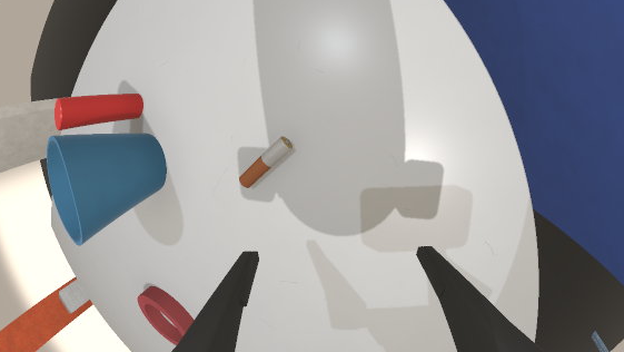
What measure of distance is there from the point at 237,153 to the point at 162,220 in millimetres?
126

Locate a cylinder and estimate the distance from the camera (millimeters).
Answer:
(96, 109), 127 millimeters

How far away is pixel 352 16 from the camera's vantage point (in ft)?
0.394

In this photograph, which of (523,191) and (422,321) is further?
(422,321)

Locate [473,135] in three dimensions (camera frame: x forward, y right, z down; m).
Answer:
(0.120, 0.100, -0.026)

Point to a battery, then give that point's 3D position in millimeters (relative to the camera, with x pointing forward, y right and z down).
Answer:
(266,162), at (147, -29, -9)

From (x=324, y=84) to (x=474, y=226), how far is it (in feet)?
0.459

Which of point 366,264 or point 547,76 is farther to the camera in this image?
point 547,76

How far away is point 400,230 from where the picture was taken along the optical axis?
0.147 meters

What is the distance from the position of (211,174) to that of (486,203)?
0.669 ft

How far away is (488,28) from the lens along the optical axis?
0.320 metres

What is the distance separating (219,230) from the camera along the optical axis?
186 millimetres

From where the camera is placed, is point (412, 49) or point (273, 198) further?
point (273, 198)

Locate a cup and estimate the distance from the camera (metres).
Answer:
[101,177], 0.114 metres

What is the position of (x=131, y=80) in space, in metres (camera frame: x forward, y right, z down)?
(0.176, -0.186, -0.097)

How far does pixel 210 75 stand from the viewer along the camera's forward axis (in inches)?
6.03

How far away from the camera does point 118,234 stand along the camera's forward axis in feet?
0.818

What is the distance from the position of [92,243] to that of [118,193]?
1.174ft

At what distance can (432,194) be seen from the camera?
0.136m

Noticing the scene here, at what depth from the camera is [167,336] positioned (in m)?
0.254
